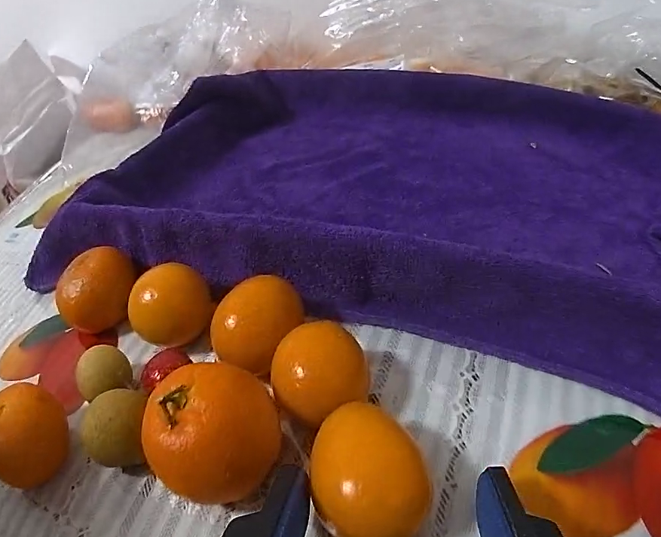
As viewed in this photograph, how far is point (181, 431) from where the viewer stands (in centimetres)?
11.1

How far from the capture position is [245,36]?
37.7 cm

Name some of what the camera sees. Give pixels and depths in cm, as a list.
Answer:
- purple towel [459,209]: 22.1 cm

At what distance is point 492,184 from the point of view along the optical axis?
23.8 centimetres

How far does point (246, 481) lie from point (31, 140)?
572mm

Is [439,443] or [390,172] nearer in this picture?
[439,443]

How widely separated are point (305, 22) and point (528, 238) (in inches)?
12.51

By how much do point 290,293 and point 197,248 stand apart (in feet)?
0.170

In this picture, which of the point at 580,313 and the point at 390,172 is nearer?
the point at 580,313

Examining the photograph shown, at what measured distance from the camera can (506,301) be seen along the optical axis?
0.470 feet

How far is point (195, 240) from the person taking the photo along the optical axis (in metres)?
0.185

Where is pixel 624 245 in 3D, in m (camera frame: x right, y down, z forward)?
(0.135, -0.016, 0.186)

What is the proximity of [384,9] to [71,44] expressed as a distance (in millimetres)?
506

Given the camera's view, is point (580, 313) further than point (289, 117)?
No

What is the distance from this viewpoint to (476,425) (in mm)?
134

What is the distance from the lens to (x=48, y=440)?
0.134 meters

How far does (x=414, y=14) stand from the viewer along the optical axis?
0.340 m

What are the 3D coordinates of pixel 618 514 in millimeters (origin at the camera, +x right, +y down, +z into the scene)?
(82, 68, 101)
